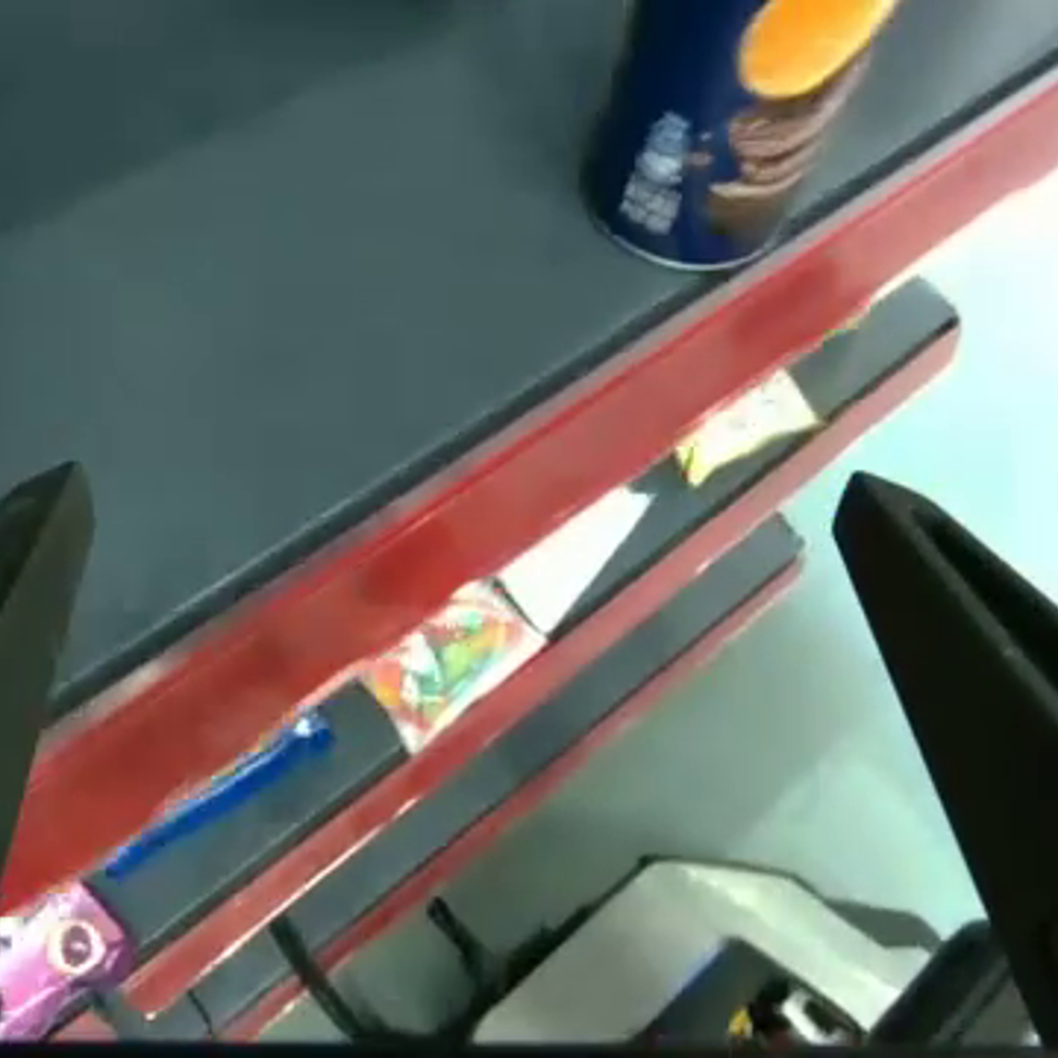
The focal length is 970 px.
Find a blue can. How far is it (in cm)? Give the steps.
Location: (736, 119)
Edge pixels: (616, 79), (820, 146)
Apparent size = √((820 − 616)² + (146 − 79)²) = 215 px
Real size ≈ 6.1 cm
Depth = focal length × real size ÷ apparent size = 970 × 6.1 ÷ 215 = 27.5 cm
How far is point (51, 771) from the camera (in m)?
0.230
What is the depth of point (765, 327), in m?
0.321
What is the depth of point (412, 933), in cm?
105.4
